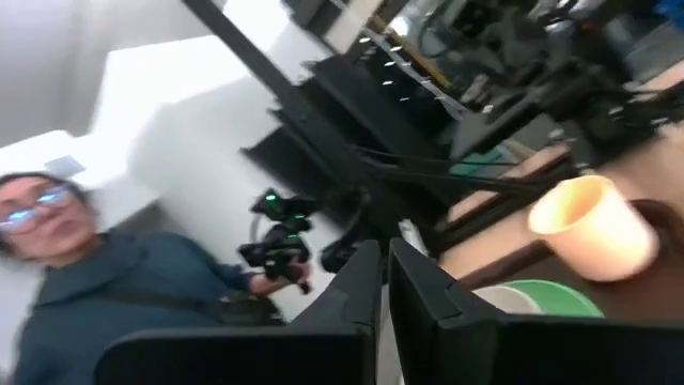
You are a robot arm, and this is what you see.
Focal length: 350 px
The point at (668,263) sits 33.6 cm from the camera.
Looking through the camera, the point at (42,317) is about 63.8 cm away.
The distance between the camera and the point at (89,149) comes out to 316.4 cm.
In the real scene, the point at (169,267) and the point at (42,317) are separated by 22.7 cm, point to point.
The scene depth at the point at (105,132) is 316.0 cm.
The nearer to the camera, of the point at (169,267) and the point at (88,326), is the point at (88,326).
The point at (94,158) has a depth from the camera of 316.1 cm.
